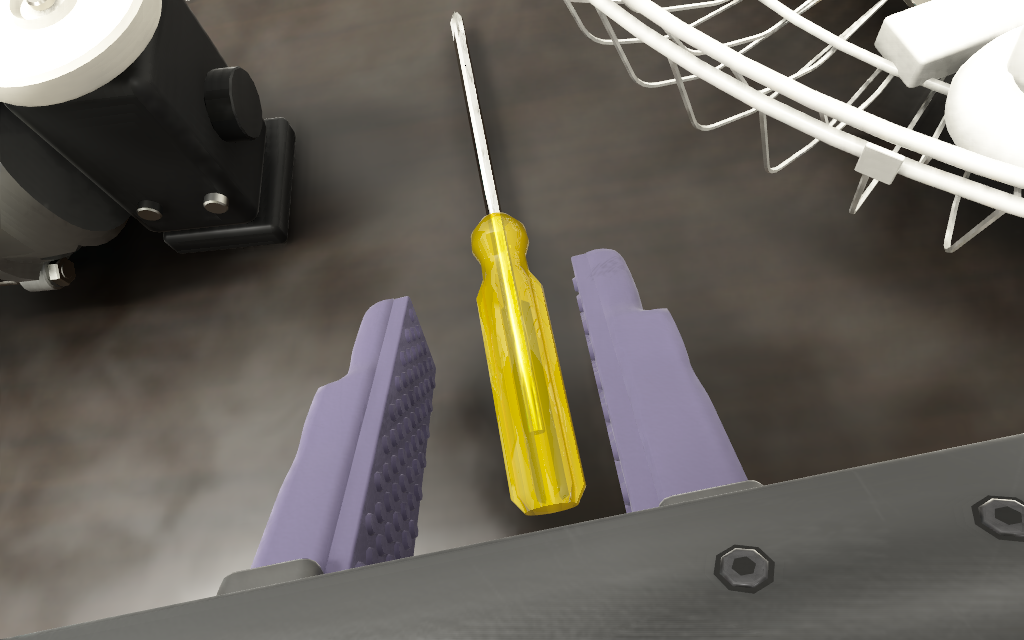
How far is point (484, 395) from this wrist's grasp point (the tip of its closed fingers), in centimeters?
3.0

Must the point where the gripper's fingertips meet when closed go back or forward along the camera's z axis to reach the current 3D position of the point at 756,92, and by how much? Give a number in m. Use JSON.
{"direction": "back", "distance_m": 0.033}

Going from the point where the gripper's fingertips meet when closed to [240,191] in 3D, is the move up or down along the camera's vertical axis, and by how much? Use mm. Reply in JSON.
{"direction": "up", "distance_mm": 33}

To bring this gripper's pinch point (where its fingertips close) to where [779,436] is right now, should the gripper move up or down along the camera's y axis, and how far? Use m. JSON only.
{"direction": "down", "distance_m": 0.028}

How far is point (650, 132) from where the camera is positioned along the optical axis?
195 millimetres

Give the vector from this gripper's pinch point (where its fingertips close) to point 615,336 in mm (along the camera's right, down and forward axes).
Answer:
(19, 4, -39)

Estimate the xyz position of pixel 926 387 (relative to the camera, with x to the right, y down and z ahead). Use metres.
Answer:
(0.093, 0.015, 0.156)

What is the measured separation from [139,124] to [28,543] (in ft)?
0.377

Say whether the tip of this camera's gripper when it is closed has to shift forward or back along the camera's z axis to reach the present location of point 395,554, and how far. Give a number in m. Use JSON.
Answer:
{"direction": "back", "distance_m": 0.050}

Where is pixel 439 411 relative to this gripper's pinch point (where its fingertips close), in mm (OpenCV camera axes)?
(-16, 24, 22)

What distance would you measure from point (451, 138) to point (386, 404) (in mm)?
113

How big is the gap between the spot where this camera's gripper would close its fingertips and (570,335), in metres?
0.030

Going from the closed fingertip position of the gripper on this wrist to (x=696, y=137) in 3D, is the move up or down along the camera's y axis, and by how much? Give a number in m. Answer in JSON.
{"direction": "up", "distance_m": 0.049}

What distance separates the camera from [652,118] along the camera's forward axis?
7.72 inches

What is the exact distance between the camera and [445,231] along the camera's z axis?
0.195 m

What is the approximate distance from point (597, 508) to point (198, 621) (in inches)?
4.17

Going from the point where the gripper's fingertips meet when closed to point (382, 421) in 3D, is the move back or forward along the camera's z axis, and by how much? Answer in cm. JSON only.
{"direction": "back", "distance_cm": 4.1}

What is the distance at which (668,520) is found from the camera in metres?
0.063

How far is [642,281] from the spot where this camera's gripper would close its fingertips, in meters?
0.045

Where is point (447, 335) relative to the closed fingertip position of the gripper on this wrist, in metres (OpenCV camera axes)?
(-0.014, 0.005, 0.030)
